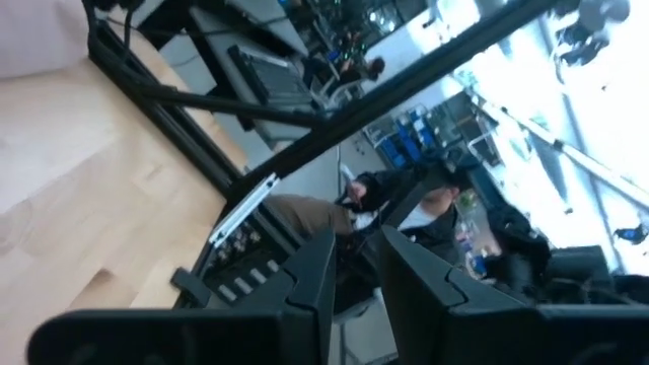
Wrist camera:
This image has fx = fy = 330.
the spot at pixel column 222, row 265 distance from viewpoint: 67.7 cm
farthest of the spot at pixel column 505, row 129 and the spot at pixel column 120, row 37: The spot at pixel column 505, row 129
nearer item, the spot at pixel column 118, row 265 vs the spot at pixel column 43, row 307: The spot at pixel column 43, row 307
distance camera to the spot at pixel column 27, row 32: 34.6 cm
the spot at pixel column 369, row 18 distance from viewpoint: 425.6 cm
